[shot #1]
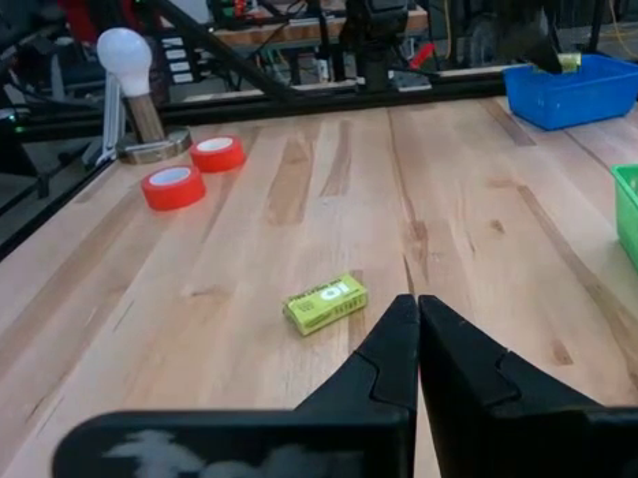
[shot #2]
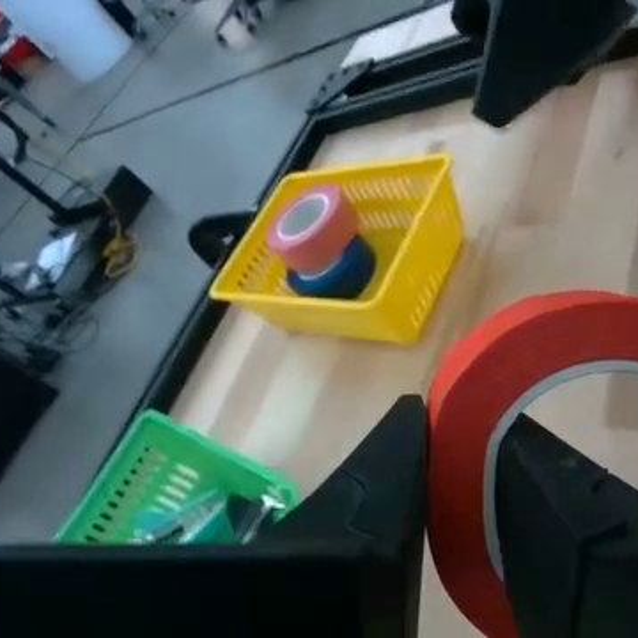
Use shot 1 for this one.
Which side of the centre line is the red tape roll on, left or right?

left

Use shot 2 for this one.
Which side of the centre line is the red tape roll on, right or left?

right

